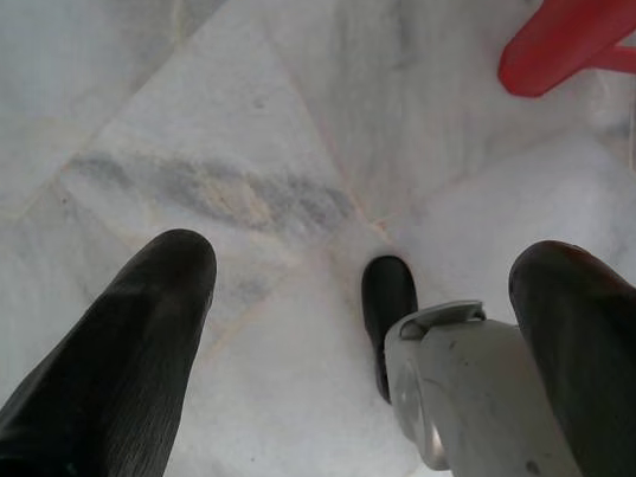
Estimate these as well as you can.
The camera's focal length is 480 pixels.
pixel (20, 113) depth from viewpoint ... 66.1 cm
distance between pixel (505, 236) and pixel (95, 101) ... 58.1 cm
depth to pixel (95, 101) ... 65.5 cm
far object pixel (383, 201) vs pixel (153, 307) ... pixel (383, 201)
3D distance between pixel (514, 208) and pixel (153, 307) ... 62.5 cm
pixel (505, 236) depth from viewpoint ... 62.7 cm
